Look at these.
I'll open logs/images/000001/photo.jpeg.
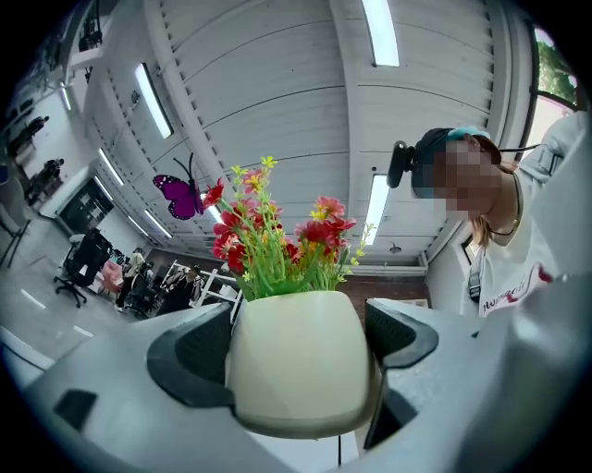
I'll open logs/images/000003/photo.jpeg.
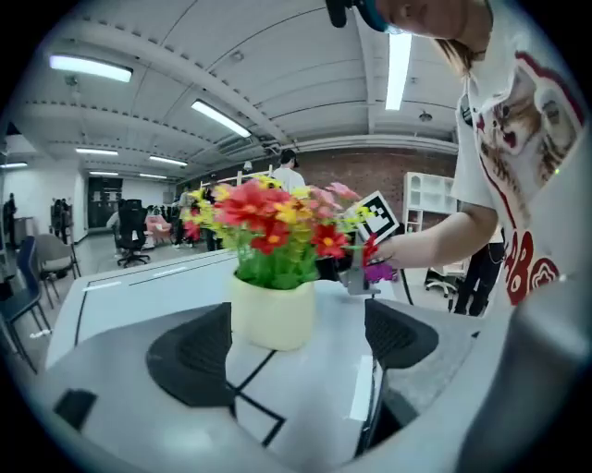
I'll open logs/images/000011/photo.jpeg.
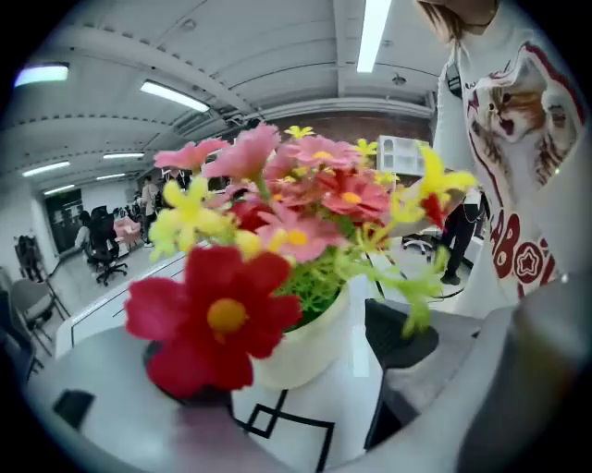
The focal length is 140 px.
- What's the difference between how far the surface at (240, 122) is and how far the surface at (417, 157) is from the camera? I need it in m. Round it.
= 0.6
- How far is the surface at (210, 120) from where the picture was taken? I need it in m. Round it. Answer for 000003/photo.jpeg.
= 2.3
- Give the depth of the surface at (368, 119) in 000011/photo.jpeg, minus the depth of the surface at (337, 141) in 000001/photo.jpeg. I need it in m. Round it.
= 0.8
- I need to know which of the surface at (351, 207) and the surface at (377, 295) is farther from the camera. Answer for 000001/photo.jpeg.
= surface at (377, 295)
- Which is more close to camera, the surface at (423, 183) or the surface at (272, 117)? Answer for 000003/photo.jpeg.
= surface at (423, 183)
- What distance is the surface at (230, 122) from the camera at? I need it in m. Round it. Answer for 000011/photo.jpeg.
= 2.5
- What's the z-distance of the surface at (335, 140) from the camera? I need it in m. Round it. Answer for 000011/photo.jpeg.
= 2.6
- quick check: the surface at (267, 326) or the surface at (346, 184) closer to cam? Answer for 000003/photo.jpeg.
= surface at (267, 326)
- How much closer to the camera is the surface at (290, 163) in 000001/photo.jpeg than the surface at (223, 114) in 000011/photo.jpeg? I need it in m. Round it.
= 0.6
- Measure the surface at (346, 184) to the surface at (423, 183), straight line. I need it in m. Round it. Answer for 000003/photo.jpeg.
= 1.6
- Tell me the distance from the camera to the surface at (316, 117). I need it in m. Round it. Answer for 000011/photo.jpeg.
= 2.4
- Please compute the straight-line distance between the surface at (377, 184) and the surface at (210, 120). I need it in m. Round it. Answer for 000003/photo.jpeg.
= 3.9
